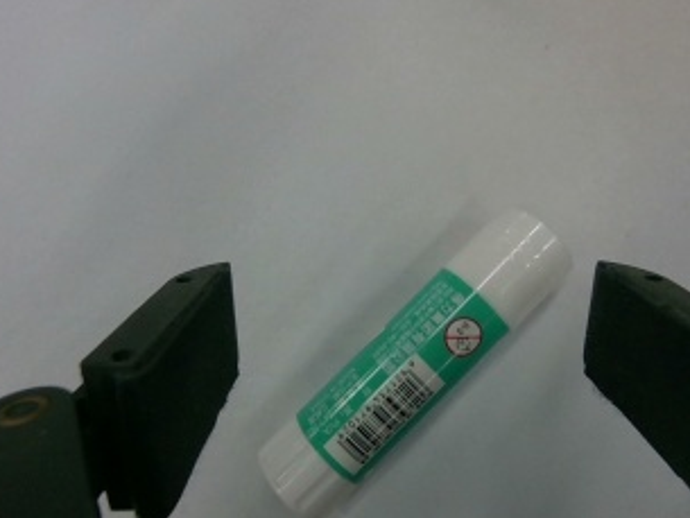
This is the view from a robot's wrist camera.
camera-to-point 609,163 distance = 15.0 cm
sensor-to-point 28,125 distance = 16.7 cm
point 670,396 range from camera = 7.3 cm
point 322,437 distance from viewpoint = 12.4 cm
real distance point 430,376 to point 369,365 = 1.6 cm
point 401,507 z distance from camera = 14.1 cm
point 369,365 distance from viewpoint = 12.6 cm
